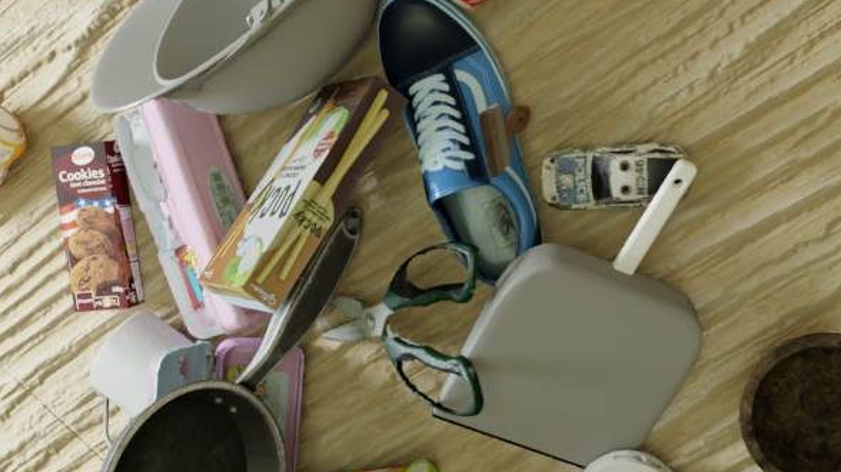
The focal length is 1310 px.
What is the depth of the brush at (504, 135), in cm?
94.8
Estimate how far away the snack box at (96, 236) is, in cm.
111.5
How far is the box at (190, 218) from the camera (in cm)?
107.2
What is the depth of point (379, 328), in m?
1.010
